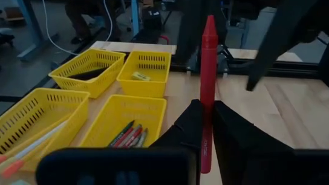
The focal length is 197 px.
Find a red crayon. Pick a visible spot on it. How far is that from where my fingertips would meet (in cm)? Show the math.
Where the fingertips would meet: pixel (210, 112), depth ≈ 11.0 cm
Red crayon: pixel (207, 88), depth ≈ 10.0 cm
Forward = object depth - fingertip depth = 10.0 - 11.0 = -1.0 cm
Right of the fingertips ≈ -0.3 cm
Down from the fingertips ≈ -1.4 cm
Total distance = √(forward² + right² + down²) = √((-1.0)² + (-0.3)² + (-1.4)²) = 1.7 cm
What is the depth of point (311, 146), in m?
0.388
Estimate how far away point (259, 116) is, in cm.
45.1
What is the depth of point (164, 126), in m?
0.404
